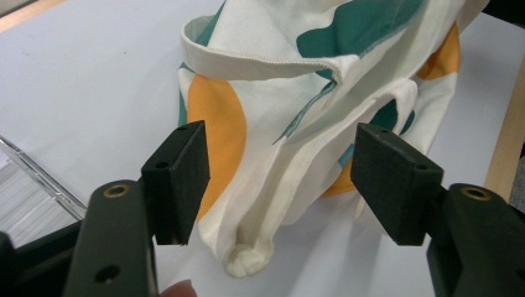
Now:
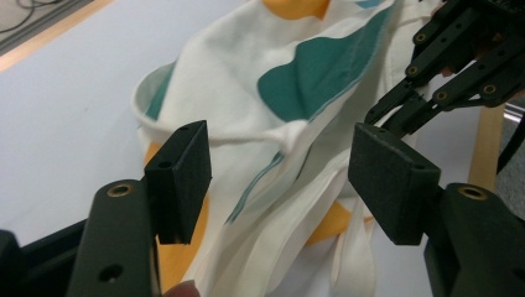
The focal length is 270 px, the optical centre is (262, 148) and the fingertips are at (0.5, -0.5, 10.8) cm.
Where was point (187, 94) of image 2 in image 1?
[234, 36]
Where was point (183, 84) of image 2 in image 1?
[230, 26]
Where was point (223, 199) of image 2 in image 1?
[261, 136]
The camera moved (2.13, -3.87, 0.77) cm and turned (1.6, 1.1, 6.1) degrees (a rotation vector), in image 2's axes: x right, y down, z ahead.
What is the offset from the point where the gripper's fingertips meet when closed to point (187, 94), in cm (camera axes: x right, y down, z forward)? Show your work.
Match in image 1: (234, 36)
Lens distortion: small
Corrected for the turn = (234, 36) rotated by (-1.6, -1.1, -6.1) degrees = (218, 48)
Parallax in y = 48 − 94 = -46 px
Pixels from centre = 48 − 148 = -100 px
Depth = (focal length × move down − pixels from centre × move ahead) ÷ parallax = (270 × (-3.87) − (-100) × 0.77) ÷ (-46) = (-1044.9 − (-77)) ÷ (-46) = -967.9 ÷ (-46) = 21.0 cm
Right of the camera = (x − centre x) × depth ÷ focal length = (187 − 262) × 21.0 ÷ 270 = -5.8 cm
Down from the camera = (y − centre y) × depth ÷ focal length = (94 − 148) × 21.0 ÷ 270 = -4.2 cm
From the fingertips = (right, down, depth) − fingertips = (-5.8, -4.2, 21.0) − (0.5, -0.5, 10.8) = (-6.3, -3.7, 10.2) cm
Would the fingertips close on that exact spot? no
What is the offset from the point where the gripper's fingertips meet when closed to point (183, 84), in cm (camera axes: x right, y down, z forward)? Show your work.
Match in image 1: (230, 26)
Lens distortion: small
Corrected for the turn = (230, 26) rotated by (-1.6, -1.1, -6.1) degrees = (213, 39)
Parallax in y = 39 − 84 = -45 px
Pixels from centre = 39 − 148 = -109 px
Depth = (focal length × move down − pixels from centre × move ahead) ÷ parallax = (270 × (-3.87) − (-109) × 0.77) ÷ (-45) = (-1044.9 − (-83.93)) ÷ (-45) = -960.97 ÷ (-45) = 21.4 cm
Right of the camera = (x − centre x) × depth ÷ focal length = (183 − 262) × 21.4 ÷ 270 = -6.3 cm
Down from the camera = (y − centre y) × depth ÷ focal length = (84 − 148) × 21.4 ÷ 270 = -5.1 cm
From the fingertips = (right, down, depth) − fingertips = (-6.3, -5.1, 21.4) − (0.5, -0.5, 10.8) = (-6.8, -4.6, 10.6) cm
Would the fingertips close on that exact spot? no
